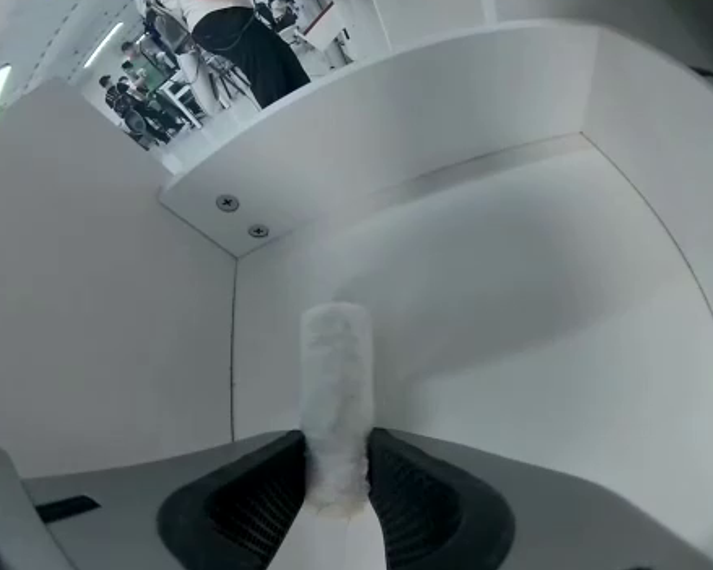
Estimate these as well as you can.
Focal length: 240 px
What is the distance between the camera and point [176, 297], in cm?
~12.2cm.
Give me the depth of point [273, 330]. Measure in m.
~0.146m.
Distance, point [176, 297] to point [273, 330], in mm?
~62mm.
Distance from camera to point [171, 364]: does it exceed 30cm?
Nope.
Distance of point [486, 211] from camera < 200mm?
Yep.
